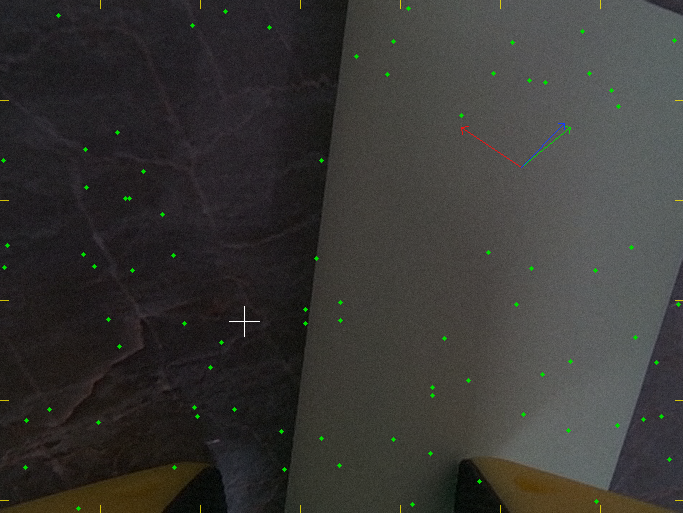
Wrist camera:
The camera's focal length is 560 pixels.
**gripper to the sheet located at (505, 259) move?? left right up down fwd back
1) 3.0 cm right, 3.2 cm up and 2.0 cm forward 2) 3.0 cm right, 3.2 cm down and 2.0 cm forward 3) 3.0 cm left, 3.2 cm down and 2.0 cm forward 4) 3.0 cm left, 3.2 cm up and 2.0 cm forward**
1)

